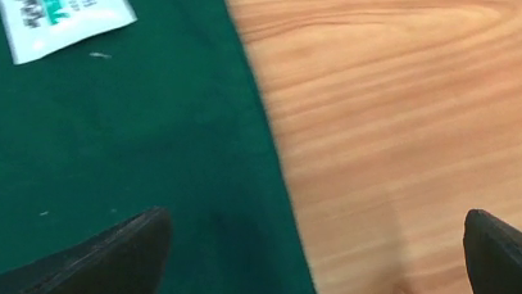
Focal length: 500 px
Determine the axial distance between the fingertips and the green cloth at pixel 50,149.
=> About 0.04 m along the axis.
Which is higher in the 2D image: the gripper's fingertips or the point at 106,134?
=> In the 2D image, the point at 106,134 appears higher than the gripper's fingertips.
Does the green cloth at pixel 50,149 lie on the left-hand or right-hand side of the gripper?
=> Looks like left.
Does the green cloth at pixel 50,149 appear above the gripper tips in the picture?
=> Yes.
